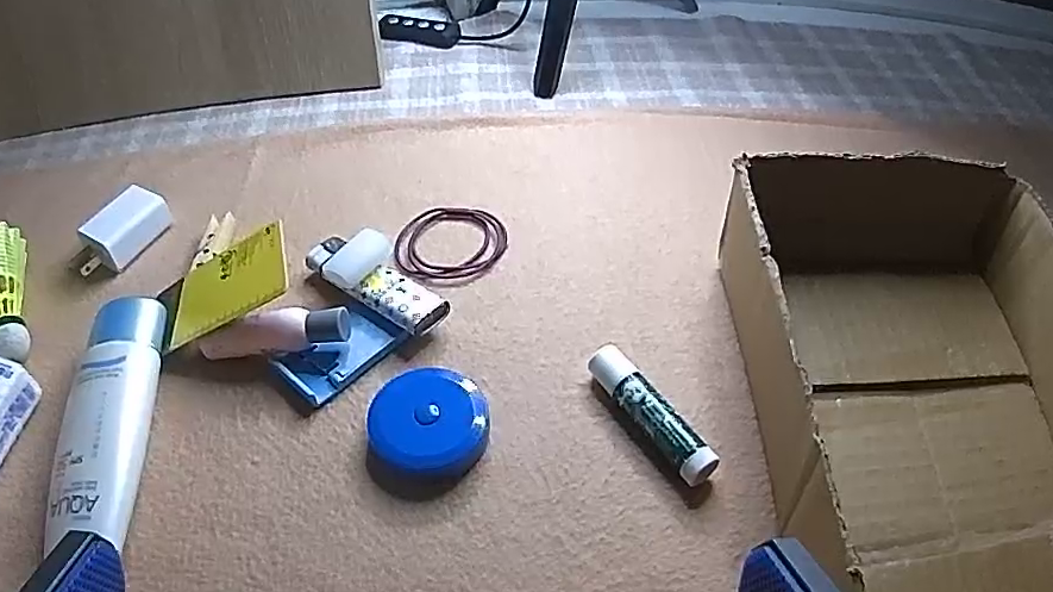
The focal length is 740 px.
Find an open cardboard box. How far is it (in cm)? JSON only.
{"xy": [961, 419], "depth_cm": 26.8}
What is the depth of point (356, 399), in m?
0.324
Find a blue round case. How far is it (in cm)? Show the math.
Position in the image: (428, 431)
Edge pixels: (427, 367), (427, 498)
Span in pixels = 498 − 367 = 131 px
True span ≈ 5.5 cm
Depth = focal length × true span / span in pixels = 740 × 5.5 / 131 = 31.1 cm
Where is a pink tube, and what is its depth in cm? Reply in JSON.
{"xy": [263, 332], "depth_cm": 32.8}
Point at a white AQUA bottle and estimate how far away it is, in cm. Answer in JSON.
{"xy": [102, 423], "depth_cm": 29.4}
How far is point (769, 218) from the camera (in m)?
0.322
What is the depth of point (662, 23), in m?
0.530
